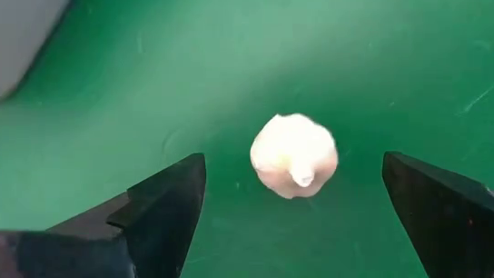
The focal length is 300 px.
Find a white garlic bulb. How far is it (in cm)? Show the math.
Position in the image: (292, 155)
Endpoints: (260, 132), (328, 180)
Apparent size = sqrt((328 - 260)**2 + (180 - 132)**2) = 83 px
Actual size ~ 3.6 cm
Distance from the camera = focal length * actual size / apparent size = 300 * 3.6 / 83 = 13.0 cm
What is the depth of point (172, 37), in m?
0.142
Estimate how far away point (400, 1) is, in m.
0.138
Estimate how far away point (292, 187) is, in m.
0.127
